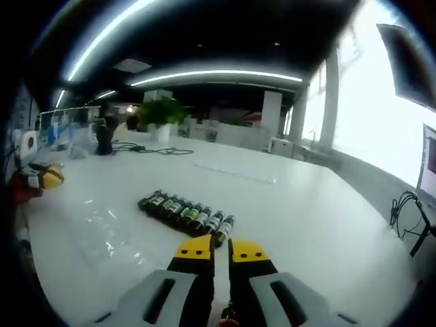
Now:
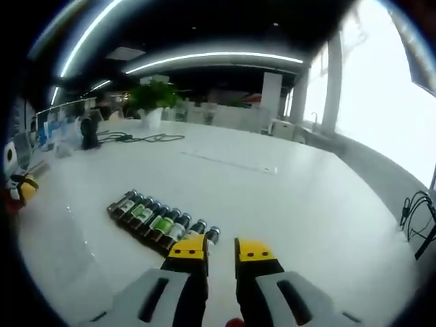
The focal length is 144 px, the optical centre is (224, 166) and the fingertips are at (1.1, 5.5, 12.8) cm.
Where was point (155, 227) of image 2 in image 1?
[185, 215]
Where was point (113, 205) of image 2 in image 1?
[144, 200]
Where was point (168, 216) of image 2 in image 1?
[194, 208]
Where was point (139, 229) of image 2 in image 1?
[170, 217]
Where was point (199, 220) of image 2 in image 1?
[219, 211]
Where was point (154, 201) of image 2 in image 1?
[180, 198]
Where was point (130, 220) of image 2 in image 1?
[161, 211]
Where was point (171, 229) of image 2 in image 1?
[198, 216]
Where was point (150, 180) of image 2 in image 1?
[170, 185]
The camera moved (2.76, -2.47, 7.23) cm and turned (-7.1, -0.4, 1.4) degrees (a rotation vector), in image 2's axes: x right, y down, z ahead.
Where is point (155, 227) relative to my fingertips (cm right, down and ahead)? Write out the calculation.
Same point in image 1: (185, 215)
Lens distortion: too large to triangulate
Estimated depth ≈ 15.9 cm
Right of the camera ≈ -9.0 cm
Down from the camera ≈ 7.8 cm
From the fingertips = (right, down, depth) - fingertips = (-9.0, 7.8, 15.9) - (1.1, 5.5, 12.8) = (-10.1, 2.3, 3.1) cm
Between the fingers? no
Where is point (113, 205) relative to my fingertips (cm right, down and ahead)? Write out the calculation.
Same point in image 1: (144, 200)
Lens distortion: too large to triangulate
Estimated depth ≈ 17.3 cm
Right of the camera ≈ -17.9 cm
Down from the camera ≈ 6.2 cm
From the fingertips = (right, down, depth) - fingertips = (-17.9, 6.2, 17.3) - (1.1, 5.5, 12.8) = (-19.0, 0.7, 4.5) cm
Between the fingers? no
